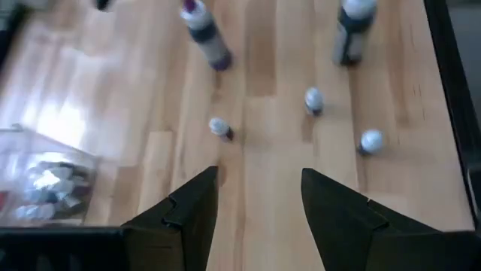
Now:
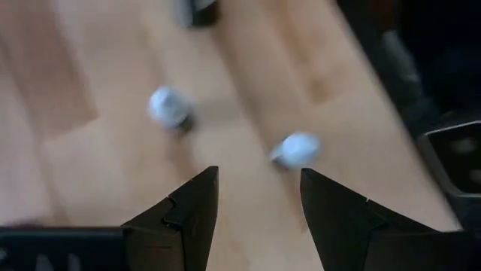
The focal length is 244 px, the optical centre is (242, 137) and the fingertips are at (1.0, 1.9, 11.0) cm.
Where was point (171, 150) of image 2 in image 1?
[304, 123]
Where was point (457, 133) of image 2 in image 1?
out of view
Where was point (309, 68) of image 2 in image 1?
[403, 108]
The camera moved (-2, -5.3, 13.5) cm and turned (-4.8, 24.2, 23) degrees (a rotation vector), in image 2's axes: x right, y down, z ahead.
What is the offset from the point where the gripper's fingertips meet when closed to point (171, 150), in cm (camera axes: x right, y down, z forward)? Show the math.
Same point in image 1: (304, 123)
Lens distortion: small
Corrected for the turn = (304, 123) rotated by (4.8, -24.2, -23) degrees = (187, 100)
Disparity in y = 100 - 150 = -50 px
Pixels from centre = 100 - 137 = -37 px
Depth = (focal length × move down - pixels from centre × move ahead) / disparity = (244 × (-5.3) - (-37) × 13.5) / (-50) = (-1293.2 - (-499.5)) / (-50) = -793.7 / (-50) = 15.9 cm
Right of the camera = (x - centre x) × depth / focal length = (171 - 242) × 15.9 / 244 = -4.6 cm
Down from the camera = (y - centre y) × depth / focal length = (150 - 137) × 15.9 / 244 = 0.8 cm
Offset = (right, down, depth) - fingertips = (-4.6, 0.8, 15.9) - (1.0, 1.9, 11.0) = (-5.6, -1.1, 4.9) cm
Between the fingers? no
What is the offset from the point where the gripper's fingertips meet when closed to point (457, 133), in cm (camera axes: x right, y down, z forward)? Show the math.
Same point in image 1: out of view, so can't triangulate
Depth by eye ≈ 13.3 cm
Right of the camera ≈ 11.9 cm
Down from the camera ≈ -0.2 cm
Offset = (right, down, depth) - fingertips = (11.9, -0.2, 13.3) - (1.0, 1.9, 11.0) = (10.9, -2.1, 2.3) cm
Between the fingers? no
